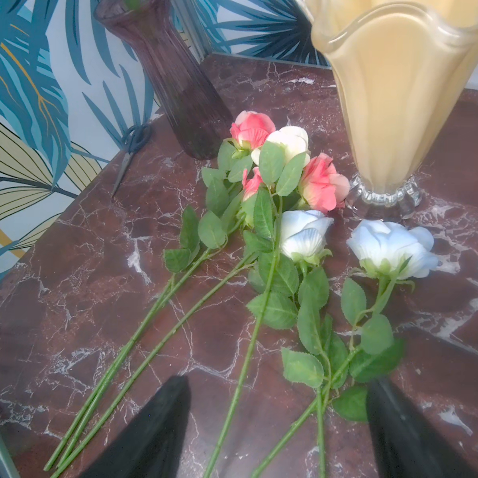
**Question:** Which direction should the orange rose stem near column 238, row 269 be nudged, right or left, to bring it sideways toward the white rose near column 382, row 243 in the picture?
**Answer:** Right

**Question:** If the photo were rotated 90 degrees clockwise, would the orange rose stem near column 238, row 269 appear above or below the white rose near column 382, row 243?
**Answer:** Above

